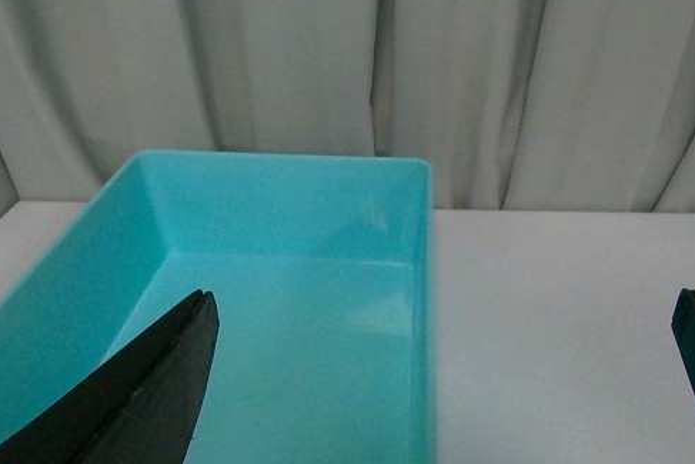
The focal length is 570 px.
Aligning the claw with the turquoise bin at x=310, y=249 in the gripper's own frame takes 7.3 centimeters to the left and 23.4 centimeters down.
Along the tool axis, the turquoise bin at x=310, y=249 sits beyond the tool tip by 32.0 centimeters.
